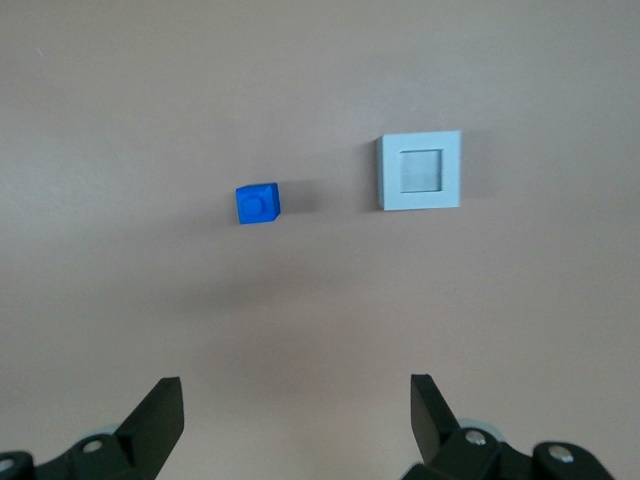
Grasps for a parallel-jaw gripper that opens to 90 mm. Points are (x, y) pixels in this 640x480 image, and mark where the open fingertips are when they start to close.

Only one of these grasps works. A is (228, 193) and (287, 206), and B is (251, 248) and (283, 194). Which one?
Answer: A

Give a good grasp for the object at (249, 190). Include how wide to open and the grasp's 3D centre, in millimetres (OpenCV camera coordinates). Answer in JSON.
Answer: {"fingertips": [[233, 205], [284, 201]], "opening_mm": 68, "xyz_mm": [-86, -48, 506]}

